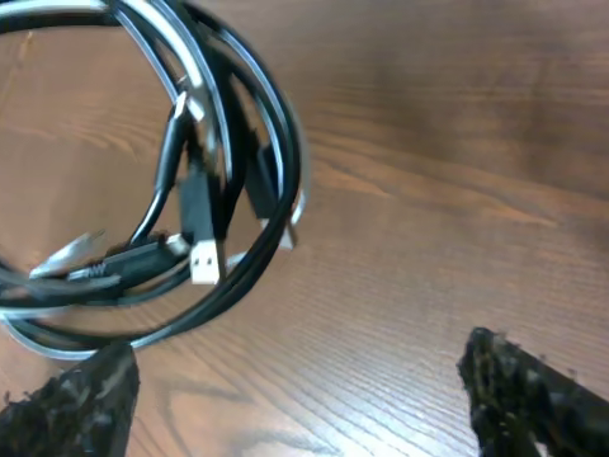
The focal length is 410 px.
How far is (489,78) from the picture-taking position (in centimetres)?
29.0

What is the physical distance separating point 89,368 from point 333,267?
0.247m

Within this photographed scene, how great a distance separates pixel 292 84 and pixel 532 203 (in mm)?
233

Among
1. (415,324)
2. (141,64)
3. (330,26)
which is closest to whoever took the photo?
(415,324)

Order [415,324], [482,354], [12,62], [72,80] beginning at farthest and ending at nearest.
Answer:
[12,62] → [72,80] → [415,324] → [482,354]

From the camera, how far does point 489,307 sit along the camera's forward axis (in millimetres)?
253

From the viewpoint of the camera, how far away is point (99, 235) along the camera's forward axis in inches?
19.37

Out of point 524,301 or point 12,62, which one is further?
point 12,62

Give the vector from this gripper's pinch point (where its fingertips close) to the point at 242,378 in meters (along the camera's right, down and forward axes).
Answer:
(-0.046, 0.087, 0.236)

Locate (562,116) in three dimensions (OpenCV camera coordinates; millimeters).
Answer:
(160, -70, 259)

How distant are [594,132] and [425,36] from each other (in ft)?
0.472

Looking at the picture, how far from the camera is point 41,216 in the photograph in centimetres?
58.5

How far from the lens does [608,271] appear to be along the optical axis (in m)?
0.227

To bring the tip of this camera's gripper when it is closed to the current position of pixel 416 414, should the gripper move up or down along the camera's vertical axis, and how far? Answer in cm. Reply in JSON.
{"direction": "down", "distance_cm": 8.1}

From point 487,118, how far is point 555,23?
74mm

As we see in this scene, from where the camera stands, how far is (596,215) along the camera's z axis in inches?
9.31

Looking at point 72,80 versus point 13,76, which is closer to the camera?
point 72,80

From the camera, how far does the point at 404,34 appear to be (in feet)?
1.101

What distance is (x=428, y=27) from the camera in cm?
32.6

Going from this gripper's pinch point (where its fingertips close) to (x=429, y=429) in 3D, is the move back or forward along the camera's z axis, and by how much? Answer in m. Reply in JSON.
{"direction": "forward", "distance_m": 0.158}

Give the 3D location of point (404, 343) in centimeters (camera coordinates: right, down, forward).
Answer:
(6.5, 7.5, 27.3)

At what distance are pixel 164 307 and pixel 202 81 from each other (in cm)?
30.4

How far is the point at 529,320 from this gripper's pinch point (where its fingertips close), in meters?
0.198

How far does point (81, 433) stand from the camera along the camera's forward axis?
0.230ft

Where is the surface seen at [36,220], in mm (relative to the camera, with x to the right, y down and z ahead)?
(-397, -12, 591)

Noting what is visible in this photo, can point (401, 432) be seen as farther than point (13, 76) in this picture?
No

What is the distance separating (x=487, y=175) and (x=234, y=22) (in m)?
0.338
